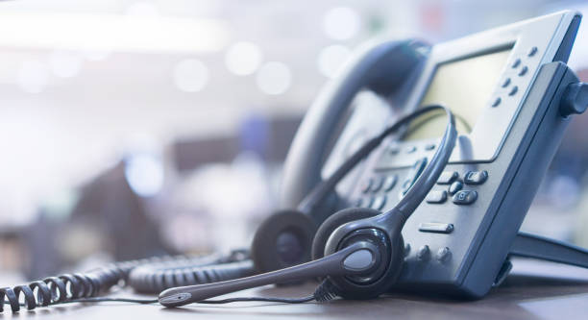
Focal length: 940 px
Are the camera and the lcd display screen separated by more than 0.4 meters?
A) Yes
B) No
A
Distance, the spot at column 267, row 248 to the lcd display screen located at column 458, row 93?
A) 0.351 meters
B) 1.675 meters
C) 0.161 meters
D) 0.767 meters
C
Is the spot at column 491, row 178 further away from the camera than the spot at column 267, row 248?
A) No
B) Yes
A
